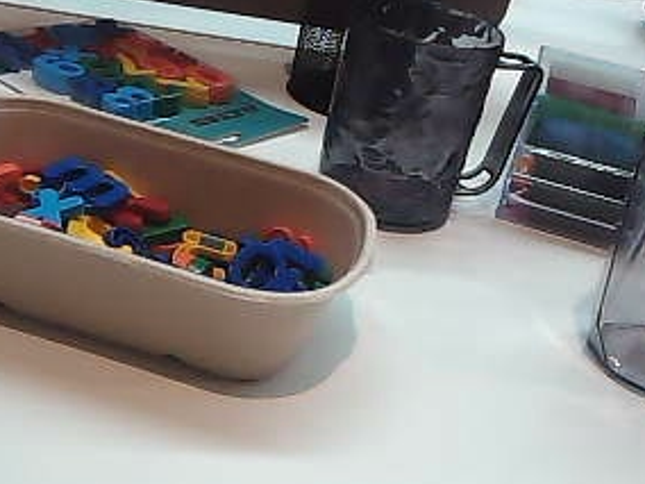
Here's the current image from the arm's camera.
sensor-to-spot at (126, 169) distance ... 45cm
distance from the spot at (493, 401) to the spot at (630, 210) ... 10cm
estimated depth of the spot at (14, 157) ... 44cm
